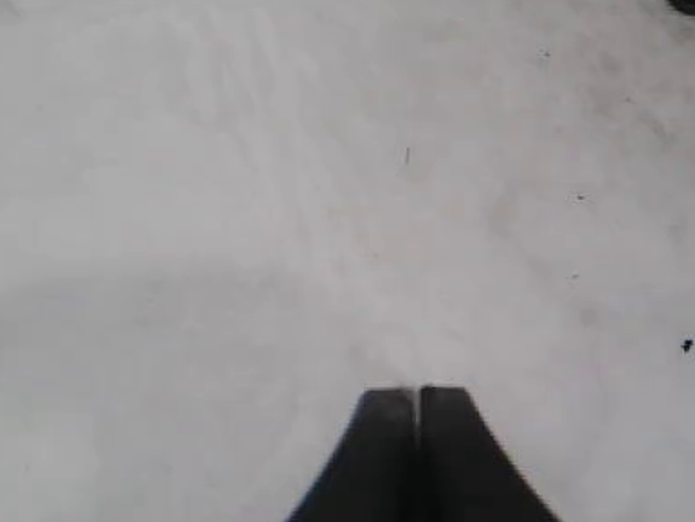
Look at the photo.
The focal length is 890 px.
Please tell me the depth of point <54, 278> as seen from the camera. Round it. Point <54, 278> sits about 21 cm away.
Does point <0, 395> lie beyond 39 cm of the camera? No
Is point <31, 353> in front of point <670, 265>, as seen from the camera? Yes
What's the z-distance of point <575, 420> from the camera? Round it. Somewhere near 21 cm.
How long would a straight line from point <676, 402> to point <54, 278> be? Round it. approx 15 cm
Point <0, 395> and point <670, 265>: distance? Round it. They're about 17 cm apart.
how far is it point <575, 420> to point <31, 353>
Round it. Approximately 13 cm.
